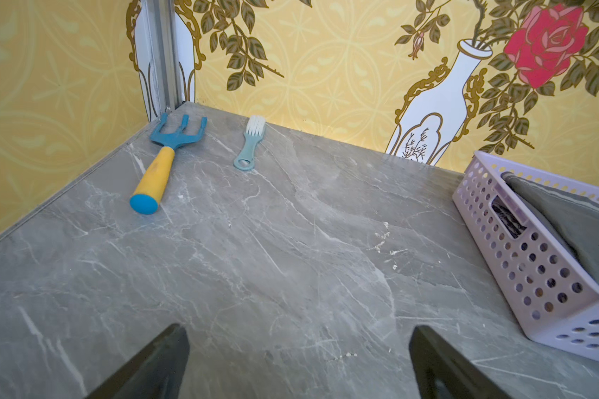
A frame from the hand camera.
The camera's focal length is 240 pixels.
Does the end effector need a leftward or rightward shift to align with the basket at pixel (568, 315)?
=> right
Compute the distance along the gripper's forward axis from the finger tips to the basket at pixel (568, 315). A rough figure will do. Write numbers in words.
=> three inches
